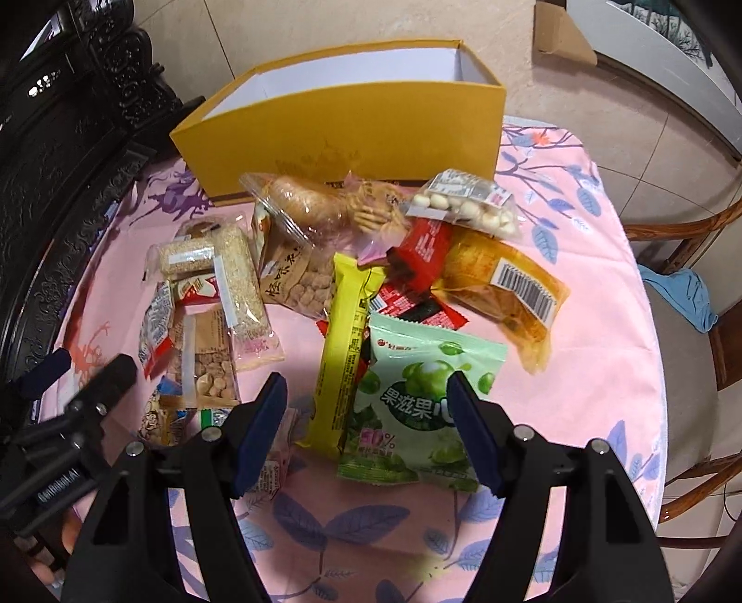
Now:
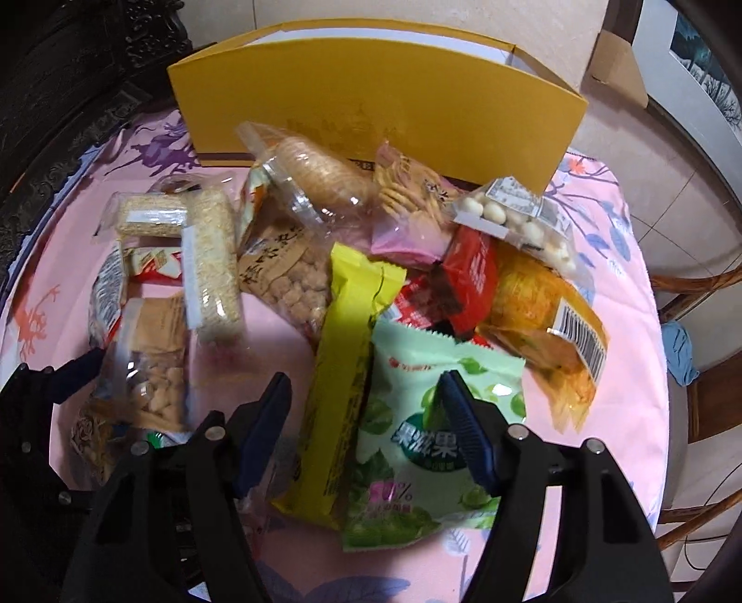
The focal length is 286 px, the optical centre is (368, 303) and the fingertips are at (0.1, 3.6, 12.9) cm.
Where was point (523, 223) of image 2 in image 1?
[462, 203]
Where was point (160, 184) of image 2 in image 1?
[184, 228]
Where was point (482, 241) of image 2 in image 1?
[431, 225]
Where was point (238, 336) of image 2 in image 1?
[265, 328]
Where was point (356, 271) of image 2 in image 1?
[349, 269]
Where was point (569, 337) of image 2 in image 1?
[507, 287]
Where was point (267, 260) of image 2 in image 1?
[283, 276]
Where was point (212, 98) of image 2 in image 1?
[212, 154]
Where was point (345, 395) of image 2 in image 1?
[344, 354]
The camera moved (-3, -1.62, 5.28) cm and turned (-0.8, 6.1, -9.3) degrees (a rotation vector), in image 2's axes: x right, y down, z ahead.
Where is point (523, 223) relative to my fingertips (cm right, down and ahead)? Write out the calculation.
Match in image 1: (462, 203)
Lens distortion: too large to triangulate
Estimated depth ~ 12.9 cm
Right of the camera ~ 8.1 cm
Down from the camera ~ -4.2 cm
From the fingertips = (right, down, depth) - fingertips = (8.1, -4.2, 12.9) - (0.1, 3.6, 12.9) = (8.0, -7.8, 0.0) cm
Would the fingertips close on that exact spot? no
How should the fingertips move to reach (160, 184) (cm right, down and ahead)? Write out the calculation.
Match in image 1: (184, 228)
Lens distortion: too large to triangulate
Estimated depth ~ 18.8 cm
Right of the camera ~ -18.6 cm
Down from the camera ~ -10.7 cm
From the fingertips = (right, down, depth) - fingertips = (-18.6, -10.7, 18.8) - (0.1, 3.6, 12.9) = (-18.7, -14.3, 5.9) cm
Would the fingertips close on that exact spot? no
